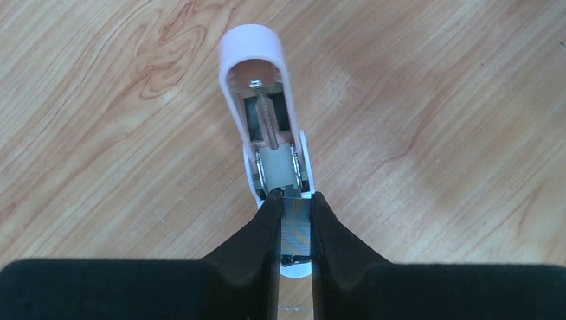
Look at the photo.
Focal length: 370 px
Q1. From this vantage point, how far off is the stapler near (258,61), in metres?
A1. 0.123 metres

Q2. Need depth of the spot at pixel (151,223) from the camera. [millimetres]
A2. 183 millimetres

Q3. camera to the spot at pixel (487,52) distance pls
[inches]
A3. 7.2 inches

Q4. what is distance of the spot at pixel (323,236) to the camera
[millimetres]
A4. 97 millimetres

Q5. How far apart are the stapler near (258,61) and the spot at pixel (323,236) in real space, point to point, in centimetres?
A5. 6.1 centimetres

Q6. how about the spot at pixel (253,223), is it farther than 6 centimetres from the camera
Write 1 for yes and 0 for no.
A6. 1

